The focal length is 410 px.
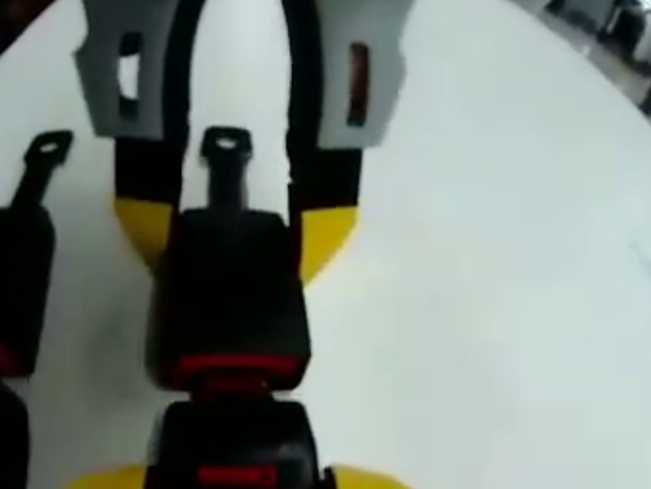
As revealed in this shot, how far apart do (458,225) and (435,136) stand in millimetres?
91

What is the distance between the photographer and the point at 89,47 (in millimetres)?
94

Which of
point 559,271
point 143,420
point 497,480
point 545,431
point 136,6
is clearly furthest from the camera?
point 559,271

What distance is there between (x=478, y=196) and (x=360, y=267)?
11.9cm

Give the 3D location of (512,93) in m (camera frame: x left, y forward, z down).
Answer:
(-0.230, 0.428, -0.179)

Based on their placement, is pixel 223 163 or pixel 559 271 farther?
pixel 559 271

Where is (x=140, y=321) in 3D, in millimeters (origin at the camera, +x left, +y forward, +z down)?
(74, 149, 31)

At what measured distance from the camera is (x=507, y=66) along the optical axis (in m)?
0.500

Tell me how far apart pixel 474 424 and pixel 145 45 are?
18.8 centimetres

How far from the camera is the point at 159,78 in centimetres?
10.6

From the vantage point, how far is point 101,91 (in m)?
0.104

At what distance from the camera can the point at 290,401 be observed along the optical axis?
0.416 ft

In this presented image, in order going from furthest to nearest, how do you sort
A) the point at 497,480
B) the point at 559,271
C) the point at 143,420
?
the point at 559,271
the point at 497,480
the point at 143,420

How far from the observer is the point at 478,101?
14.63 inches

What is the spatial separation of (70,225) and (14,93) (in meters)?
0.165

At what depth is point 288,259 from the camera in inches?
6.24

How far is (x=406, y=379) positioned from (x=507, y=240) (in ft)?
0.420

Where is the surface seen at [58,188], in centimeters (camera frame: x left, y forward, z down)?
(13.7, 18.1, -3.3)

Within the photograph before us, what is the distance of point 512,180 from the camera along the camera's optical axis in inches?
11.52

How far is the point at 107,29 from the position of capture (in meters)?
0.092

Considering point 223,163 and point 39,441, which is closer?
point 39,441

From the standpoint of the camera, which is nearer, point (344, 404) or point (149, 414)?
point (149, 414)

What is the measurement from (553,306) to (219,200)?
0.201 meters
